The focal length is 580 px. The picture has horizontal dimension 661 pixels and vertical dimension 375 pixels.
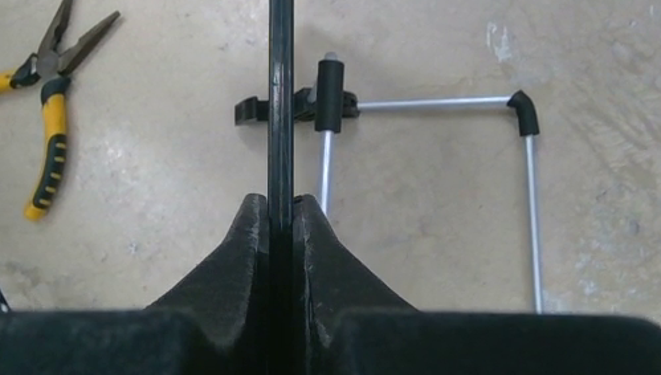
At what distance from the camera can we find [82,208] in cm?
37.4

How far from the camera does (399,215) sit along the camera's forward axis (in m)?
0.344

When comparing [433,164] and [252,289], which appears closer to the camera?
[252,289]

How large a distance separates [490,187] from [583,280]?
0.227 feet

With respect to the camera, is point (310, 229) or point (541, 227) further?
point (541, 227)

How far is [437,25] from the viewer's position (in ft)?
1.137

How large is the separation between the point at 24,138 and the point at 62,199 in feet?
0.177

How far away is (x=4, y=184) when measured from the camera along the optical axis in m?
0.384

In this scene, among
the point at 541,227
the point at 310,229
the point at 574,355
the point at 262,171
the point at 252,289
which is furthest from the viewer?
the point at 262,171

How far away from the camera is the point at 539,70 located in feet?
1.105

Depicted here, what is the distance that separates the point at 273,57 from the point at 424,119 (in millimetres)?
230

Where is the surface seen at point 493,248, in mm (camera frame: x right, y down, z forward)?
(91, 34, 335)

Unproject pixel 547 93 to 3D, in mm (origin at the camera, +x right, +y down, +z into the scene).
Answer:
(124, -54, 335)

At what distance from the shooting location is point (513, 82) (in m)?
0.339

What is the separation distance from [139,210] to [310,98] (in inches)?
5.29

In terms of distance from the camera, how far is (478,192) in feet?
1.109

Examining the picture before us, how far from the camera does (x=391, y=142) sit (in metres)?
0.347

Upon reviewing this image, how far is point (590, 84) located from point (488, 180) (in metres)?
0.079

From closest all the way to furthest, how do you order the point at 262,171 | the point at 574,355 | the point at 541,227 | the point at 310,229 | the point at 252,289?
the point at 574,355 → the point at 252,289 → the point at 310,229 → the point at 541,227 → the point at 262,171

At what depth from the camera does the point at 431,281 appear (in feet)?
1.113

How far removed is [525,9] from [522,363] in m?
0.342

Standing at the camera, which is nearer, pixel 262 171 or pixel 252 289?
pixel 252 289

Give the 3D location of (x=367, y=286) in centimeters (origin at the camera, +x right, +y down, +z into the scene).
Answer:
(0.5, 1.5, 8.9)
